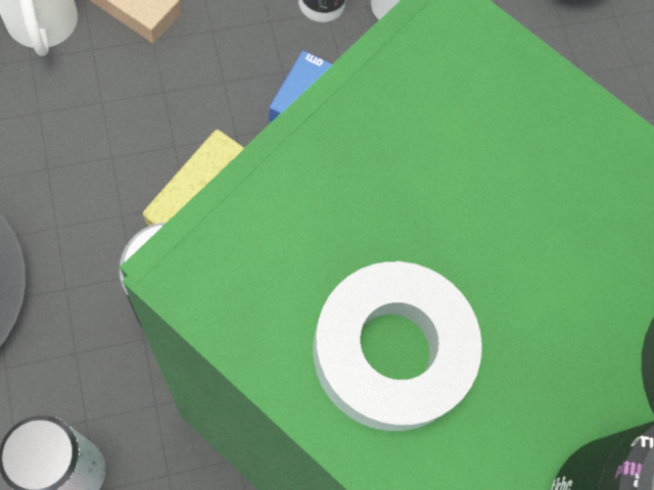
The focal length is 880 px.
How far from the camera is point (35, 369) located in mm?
732

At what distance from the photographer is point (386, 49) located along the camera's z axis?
0.42 meters

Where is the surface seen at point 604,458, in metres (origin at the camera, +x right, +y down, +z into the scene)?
(0.097, 0.075, 0.309)

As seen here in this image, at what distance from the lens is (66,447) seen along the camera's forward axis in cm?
58.5

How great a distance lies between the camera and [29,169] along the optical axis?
2.592 ft

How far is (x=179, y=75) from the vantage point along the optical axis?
0.84 metres

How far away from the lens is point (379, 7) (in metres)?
0.86

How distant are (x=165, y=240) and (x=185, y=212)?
15 millimetres

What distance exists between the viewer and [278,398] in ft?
1.17

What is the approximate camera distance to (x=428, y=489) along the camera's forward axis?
1.151ft

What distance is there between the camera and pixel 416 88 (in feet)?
1.35

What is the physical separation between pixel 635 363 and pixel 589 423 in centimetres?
3.4

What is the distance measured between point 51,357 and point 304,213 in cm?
42.9

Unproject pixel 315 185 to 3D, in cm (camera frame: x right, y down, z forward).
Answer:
(-0.5, -2.7, 39.0)

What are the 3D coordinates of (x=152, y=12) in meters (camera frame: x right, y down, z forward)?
(-0.165, -0.220, 0.827)
